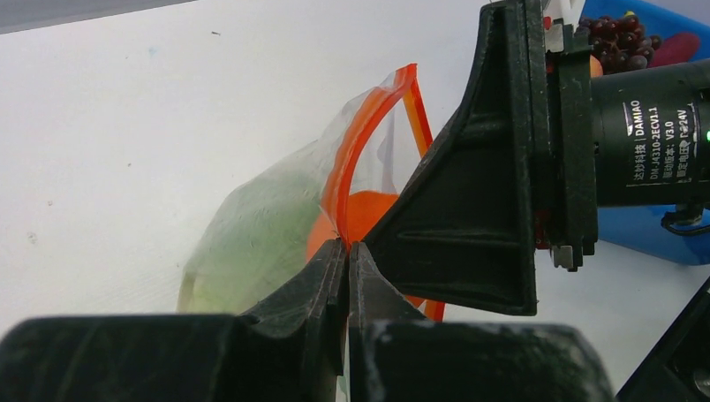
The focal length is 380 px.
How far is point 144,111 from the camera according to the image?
0.435 meters

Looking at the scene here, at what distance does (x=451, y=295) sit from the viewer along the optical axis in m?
0.146

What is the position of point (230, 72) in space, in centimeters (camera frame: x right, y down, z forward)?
(-15.9, -16.4, 49.1)

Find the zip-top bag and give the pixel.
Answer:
(255,227)

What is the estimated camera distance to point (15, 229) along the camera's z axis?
34.6 cm

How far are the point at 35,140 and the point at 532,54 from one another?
0.468 m

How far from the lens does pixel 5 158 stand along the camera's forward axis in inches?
14.77

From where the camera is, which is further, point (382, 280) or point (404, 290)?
point (404, 290)

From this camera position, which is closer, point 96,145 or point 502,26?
point 502,26

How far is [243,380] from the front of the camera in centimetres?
3.9

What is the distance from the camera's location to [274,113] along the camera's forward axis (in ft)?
1.553

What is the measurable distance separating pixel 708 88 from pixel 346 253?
14.0cm

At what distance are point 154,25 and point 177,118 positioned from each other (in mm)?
160

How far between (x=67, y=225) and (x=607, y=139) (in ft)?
1.391

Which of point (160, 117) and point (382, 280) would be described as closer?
point (382, 280)

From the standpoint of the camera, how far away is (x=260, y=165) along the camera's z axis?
0.432 m

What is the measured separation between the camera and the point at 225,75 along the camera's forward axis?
0.487 metres

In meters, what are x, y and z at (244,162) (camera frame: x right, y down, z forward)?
(-0.124, -0.043, 0.431)
